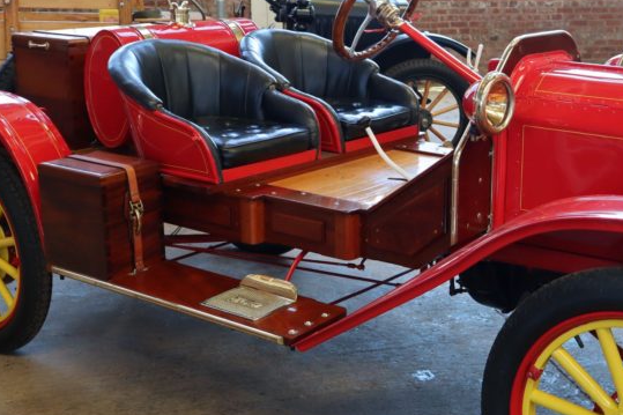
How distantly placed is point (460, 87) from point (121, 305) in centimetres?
269

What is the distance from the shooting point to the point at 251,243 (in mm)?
2898

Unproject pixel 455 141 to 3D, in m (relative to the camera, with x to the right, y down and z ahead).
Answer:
(0.40, -0.18, 2.59)

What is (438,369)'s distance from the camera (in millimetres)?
3022

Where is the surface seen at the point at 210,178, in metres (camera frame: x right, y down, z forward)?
(-0.30, -0.09, 2.91)

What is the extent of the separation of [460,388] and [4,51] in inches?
145

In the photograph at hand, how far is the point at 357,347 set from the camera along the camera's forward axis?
3230 mm

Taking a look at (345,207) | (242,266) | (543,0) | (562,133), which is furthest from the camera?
(543,0)

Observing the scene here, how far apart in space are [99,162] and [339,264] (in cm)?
83

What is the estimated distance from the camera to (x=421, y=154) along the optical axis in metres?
3.37

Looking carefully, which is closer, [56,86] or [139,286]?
[139,286]

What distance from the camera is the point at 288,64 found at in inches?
147

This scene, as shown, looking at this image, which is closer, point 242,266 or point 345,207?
point 345,207

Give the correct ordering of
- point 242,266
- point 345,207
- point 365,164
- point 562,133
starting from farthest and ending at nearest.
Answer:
point 242,266 > point 365,164 > point 345,207 > point 562,133

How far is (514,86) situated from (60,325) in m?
2.00

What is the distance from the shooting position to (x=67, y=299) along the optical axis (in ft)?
12.5

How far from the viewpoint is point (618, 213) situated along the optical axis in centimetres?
189

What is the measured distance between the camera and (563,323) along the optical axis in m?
1.90

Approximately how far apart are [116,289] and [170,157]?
1.44ft

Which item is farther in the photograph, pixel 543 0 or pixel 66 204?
pixel 543 0

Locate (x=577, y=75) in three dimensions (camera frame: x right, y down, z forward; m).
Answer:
(0.68, -0.34, 2.34)

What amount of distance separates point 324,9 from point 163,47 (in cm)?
296

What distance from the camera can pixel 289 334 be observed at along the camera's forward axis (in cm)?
249
